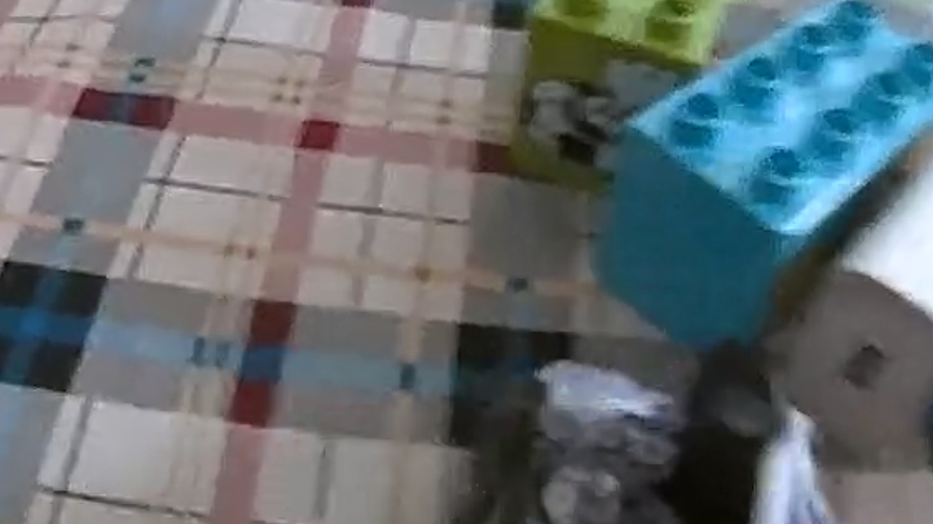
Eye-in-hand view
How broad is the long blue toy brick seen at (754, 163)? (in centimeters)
3.3 cm
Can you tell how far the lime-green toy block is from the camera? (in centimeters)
17.1 cm
